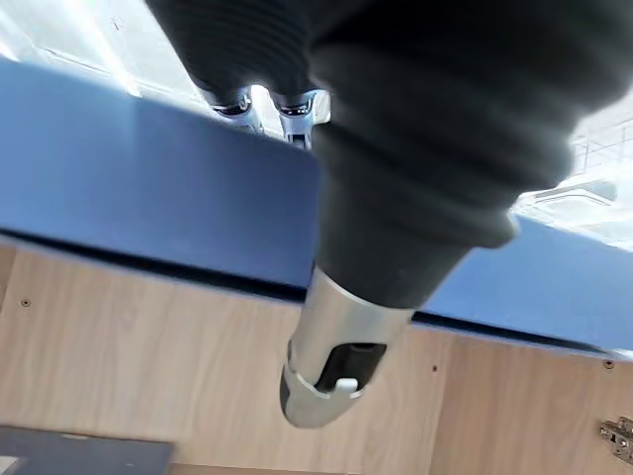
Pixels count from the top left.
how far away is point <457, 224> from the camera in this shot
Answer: around 6.1cm
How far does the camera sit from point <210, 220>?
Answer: around 8.8cm
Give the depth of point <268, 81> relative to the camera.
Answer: around 9.0cm
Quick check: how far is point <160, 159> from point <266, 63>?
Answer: around 3.7cm
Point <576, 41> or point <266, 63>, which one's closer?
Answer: point <576, 41>
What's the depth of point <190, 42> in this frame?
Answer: around 7.7cm
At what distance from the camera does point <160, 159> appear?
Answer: around 8.0cm
